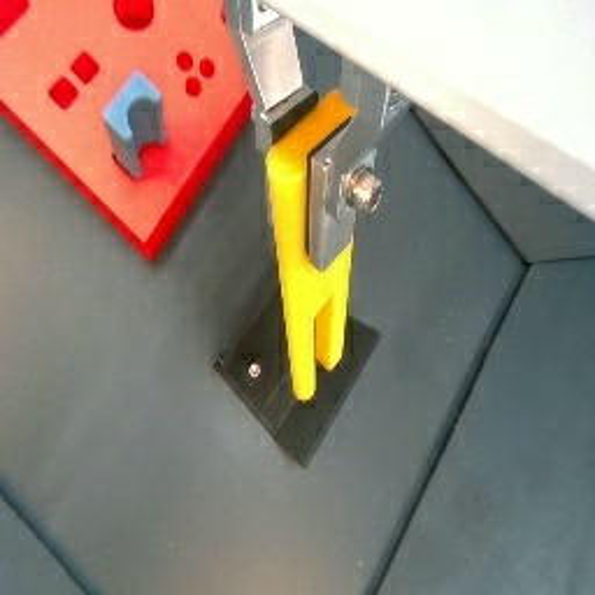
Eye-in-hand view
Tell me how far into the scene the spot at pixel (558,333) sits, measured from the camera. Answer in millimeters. About 396 millimeters
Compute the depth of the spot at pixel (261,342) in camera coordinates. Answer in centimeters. About 35.2 centimeters
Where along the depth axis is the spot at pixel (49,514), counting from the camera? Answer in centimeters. About 29.6 centimeters
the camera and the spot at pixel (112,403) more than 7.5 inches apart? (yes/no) Yes
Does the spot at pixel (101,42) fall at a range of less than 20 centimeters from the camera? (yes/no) No
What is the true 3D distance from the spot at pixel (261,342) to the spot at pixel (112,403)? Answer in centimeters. About 13.9 centimeters
